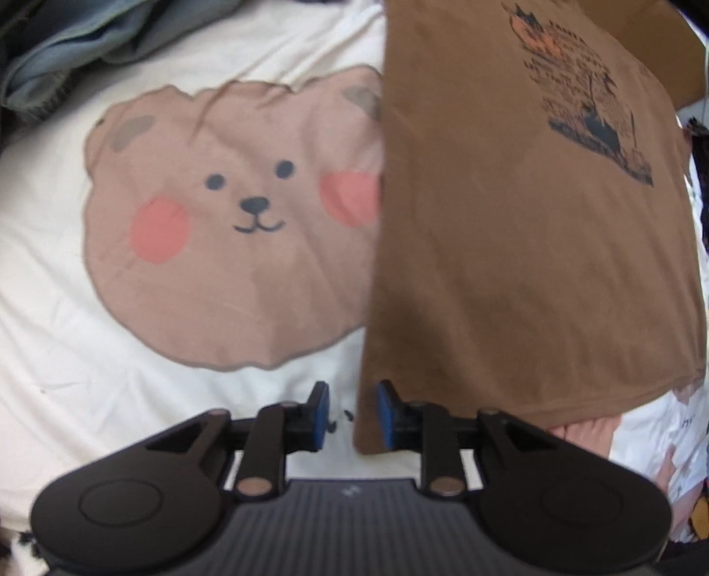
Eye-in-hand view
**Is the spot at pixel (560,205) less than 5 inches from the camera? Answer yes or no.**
No.

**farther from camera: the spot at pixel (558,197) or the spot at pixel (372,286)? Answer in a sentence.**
The spot at pixel (558,197) is further.

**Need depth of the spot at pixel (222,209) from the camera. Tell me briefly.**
6.3 inches from the camera.

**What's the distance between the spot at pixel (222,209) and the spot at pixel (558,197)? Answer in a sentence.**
My estimate is 9.5 inches.

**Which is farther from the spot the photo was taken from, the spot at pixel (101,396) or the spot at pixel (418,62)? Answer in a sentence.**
That's the spot at pixel (418,62).

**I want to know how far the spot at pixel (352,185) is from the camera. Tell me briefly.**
Somewhere near 7.0 inches.

